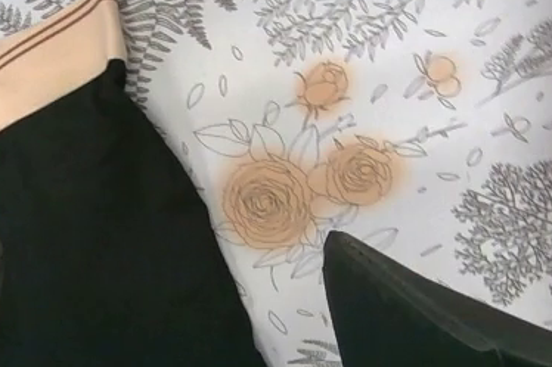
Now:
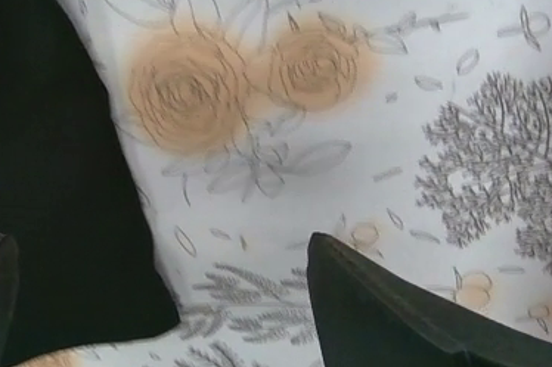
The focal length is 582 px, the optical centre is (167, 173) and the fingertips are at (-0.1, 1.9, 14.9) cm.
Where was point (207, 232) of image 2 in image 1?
[294, 312]
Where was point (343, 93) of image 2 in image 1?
[384, 190]
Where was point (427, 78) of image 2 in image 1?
[446, 172]
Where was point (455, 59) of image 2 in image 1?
[464, 156]
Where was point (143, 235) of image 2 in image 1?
[243, 318]
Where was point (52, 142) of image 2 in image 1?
[167, 249]
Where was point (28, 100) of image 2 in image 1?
[148, 219]
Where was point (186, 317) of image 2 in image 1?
out of view
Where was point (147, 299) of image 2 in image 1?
out of view
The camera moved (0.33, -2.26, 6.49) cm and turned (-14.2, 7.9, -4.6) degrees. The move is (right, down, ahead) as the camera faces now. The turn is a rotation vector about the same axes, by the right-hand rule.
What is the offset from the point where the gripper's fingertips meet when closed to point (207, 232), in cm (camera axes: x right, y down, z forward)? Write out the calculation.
In image 1: (294, 312)
Lens distortion: small
Corrected for the turn = (294, 312) rotated by (14.2, -7.9, 4.6) degrees = (204, 170)
Parallax in y = 170 - 232 = -62 px
Pixels from centre = 170 - 173 = -3 px
Depth = (focal length · move down - pixels from centre · move ahead) / parallax = (582 · (-2.26) - (-3) · 6.49) / (-62) = (-1315.32 - (-19.47)) / (-62) = -1295.85 / (-62) = 20.9 cm
Right of the camera = (x - centre x) · depth / focal length = (207 - 167) · 20.9 / 582 = 1.4 cm
Down from the camera = (y - centre y) · depth / focal length = (232 - 173) · 20.9 / 582 = 2.1 cm
Offset = (right, down, depth) - fingertips = (1.4, 2.1, 20.9) - (-0.1, 1.9, 14.9) = (1.5, 0.2, 6.0) cm
Between the fingers? no
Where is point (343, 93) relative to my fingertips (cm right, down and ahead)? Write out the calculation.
In image 1: (384, 190)
Lens distortion: small
Corrected for the turn = (384, 190) rotated by (14.2, -7.9, 4.6) degrees = (303, 60)
Parallax in x = 303 - 343 = -40 px
Pixels from centre = 303 - 167 = 136 px
Depth = (focal length · move right - pixels from centre · move ahead) / parallax = (582 · 0.33 - 136 · 6.49) / (-40) = (192.06 - 882.64) / (-40) = -690.58 / (-40) = 17.3 cm
Right of the camera = (x - centre x) · depth / focal length = (343 - 167) · 17.3 / 582 = 5.2 cm
Down from the camera = (y - centre y) · depth / focal length = (93 - 173) · 17.3 / 582 = -2.4 cm
Offset = (right, down, depth) - fingertips = (5.2, -2.4, 17.3) - (-0.1, 1.9, 14.9) = (5.3, -4.3, 2.4) cm
Between the fingers? no
